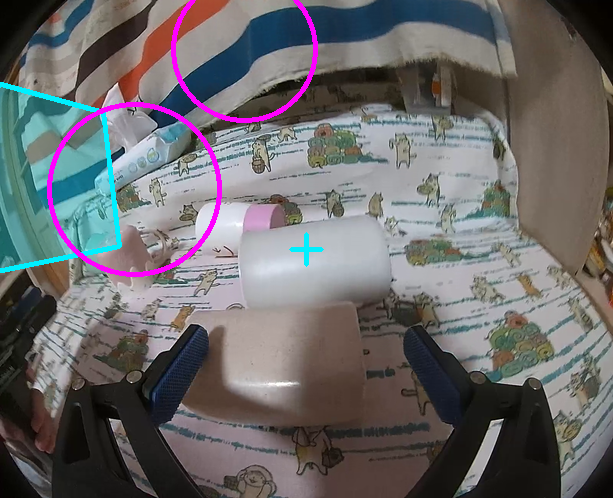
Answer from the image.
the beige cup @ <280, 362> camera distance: 4.1 inches
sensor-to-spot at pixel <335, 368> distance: 3.9 inches
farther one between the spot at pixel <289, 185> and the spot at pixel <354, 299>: The spot at pixel <289, 185>
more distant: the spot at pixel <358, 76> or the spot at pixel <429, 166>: The spot at pixel <358, 76>
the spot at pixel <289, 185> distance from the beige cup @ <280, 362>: 10.7 inches
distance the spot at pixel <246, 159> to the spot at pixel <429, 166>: 10.6 inches
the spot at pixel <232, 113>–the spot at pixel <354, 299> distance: 17.8 inches
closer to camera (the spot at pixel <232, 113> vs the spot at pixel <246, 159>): The spot at pixel <246, 159>
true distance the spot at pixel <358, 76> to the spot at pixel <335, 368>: 19.8 inches
